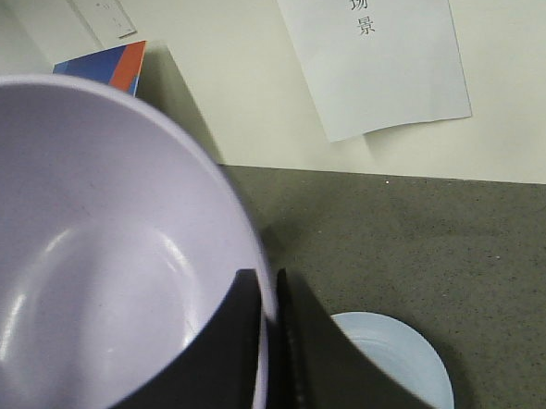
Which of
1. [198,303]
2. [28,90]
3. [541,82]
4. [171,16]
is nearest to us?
[28,90]

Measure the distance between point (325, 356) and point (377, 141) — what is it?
0.715 meters

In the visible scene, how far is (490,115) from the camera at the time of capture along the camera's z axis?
613 millimetres

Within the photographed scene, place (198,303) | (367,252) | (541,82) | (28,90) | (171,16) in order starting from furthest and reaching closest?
(171,16) > (367,252) > (541,82) > (198,303) > (28,90)

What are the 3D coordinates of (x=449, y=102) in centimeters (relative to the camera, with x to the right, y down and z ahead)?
(24.0, -14.0, 62.6)

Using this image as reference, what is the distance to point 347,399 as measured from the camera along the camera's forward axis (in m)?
0.066

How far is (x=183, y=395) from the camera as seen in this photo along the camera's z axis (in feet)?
0.214

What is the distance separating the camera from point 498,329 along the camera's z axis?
487 mm

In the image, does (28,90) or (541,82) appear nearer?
(28,90)

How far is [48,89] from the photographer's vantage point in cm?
11.9

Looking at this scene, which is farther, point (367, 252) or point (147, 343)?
point (367, 252)

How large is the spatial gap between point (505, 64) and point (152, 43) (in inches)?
26.29

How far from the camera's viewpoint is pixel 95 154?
0.479ft

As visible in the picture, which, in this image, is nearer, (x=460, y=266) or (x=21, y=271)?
(x=21, y=271)

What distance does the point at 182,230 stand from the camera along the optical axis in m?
0.156

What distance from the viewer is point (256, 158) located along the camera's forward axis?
100.9 cm

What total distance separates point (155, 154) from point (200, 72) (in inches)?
32.06

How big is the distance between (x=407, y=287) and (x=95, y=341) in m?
0.482

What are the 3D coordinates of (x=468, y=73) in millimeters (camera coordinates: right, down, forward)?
(252, -169, 590)

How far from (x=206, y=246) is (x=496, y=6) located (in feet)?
1.699

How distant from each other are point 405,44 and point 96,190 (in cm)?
53.5

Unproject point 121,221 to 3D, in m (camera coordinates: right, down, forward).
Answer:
(-0.054, 0.006, 0.165)

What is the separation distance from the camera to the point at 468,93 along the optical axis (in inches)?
23.96
